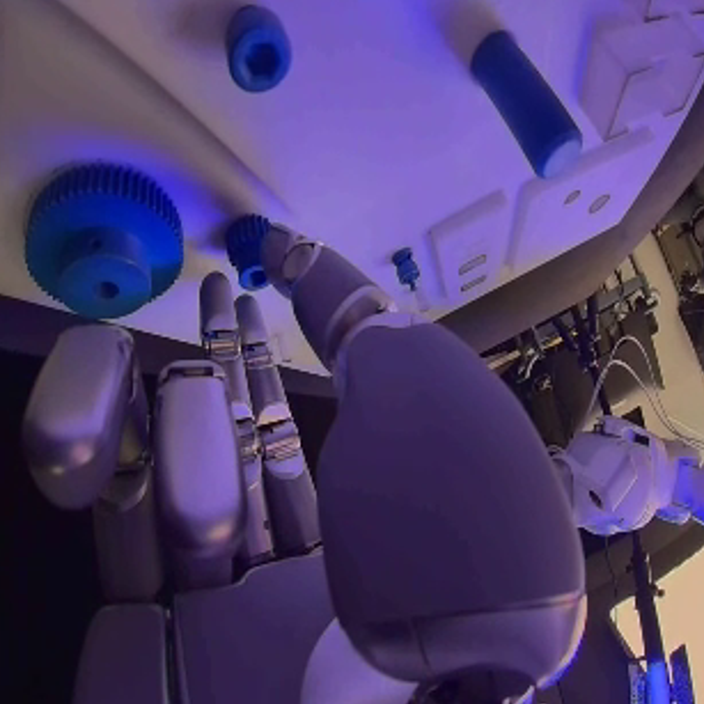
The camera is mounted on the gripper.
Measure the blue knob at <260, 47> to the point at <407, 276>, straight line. Roughly 15 cm in a straight line.
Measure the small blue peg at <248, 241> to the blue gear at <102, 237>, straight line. Roughly 6 cm in a straight line.
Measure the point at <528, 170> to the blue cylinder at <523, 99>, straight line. Roughly 11 cm in a straight line.
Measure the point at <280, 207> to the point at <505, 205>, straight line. Roughly 13 cm in a straight line.
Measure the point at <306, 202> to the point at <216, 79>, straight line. Roughly 6 cm in a straight line.
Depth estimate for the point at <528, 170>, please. Maybe 15 cm.
